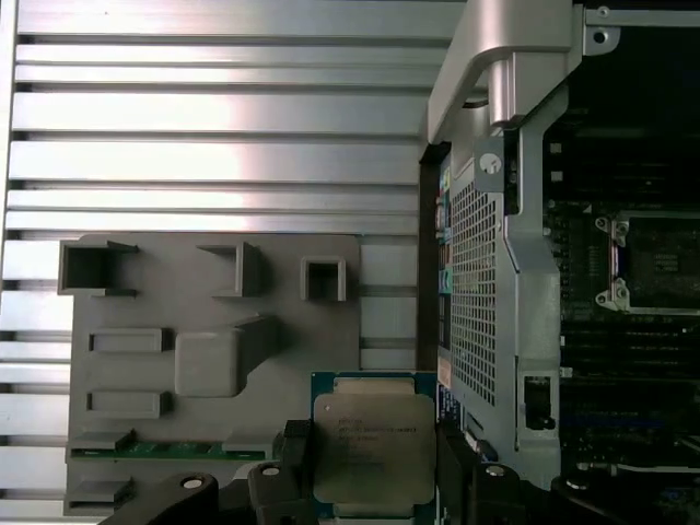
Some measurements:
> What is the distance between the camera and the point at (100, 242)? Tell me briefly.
It's roughly 0.297 m from the lens.
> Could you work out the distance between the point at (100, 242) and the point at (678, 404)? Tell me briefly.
Around 0.426 m, point to point.
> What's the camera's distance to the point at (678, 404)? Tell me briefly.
About 0.310 m from the camera.
